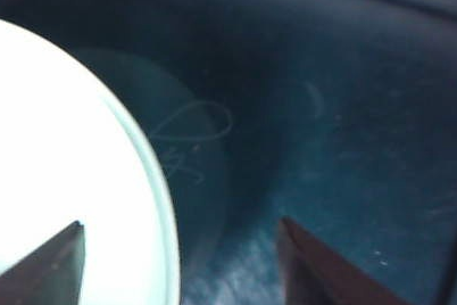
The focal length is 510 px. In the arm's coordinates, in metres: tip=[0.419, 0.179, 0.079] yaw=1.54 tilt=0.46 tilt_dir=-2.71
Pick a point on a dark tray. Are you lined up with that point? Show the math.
Dark tray: at (332, 89)
Where the gripper would land: (182, 236)
Offset right in the image ≈ 0.038 m
Offset up in the image ≈ 0.039 m
Image right, in the arm's axes = (cos(yaw), sin(yaw)) = (cos(1.54), sin(1.54)) = (0.031, 1.000)
Image up, in the arm's axes = (-sin(yaw), cos(yaw)) = (-1.000, 0.031)
Move = offset right × image right + offset up × image up = 0.038 × (0.031, 1.000) + 0.039 × (-1.000, 0.031) = (-0.038, 0.039) m
Target = tip + move = (0.419, 0.179) + (-0.038, 0.039) = (0.381, 0.218) m
Distance to move = √((-0.038)² + 0.039²) = 0.054 m
Lined up (within 0.02 m)? 0.054 ≥ 0.02, so no
